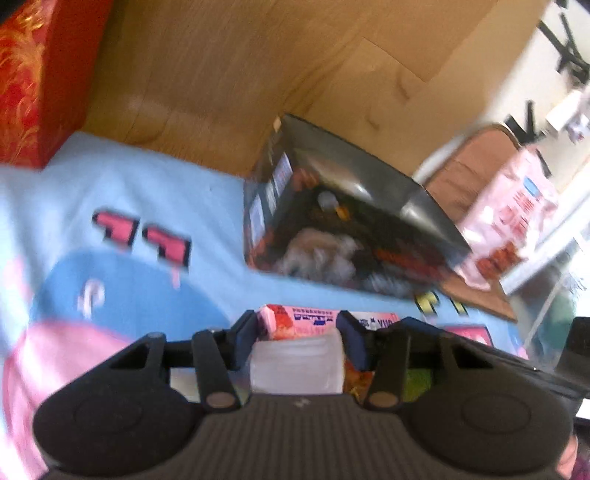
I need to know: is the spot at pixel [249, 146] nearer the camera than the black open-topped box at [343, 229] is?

no

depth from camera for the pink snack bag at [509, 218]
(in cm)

That's 29.4 cm.

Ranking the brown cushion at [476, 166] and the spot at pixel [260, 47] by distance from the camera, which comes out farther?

the brown cushion at [476, 166]

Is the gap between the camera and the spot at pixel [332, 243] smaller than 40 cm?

yes

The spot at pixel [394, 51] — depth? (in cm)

About 20.5 cm.

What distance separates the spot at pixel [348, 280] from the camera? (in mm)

Roughly 218 mm.

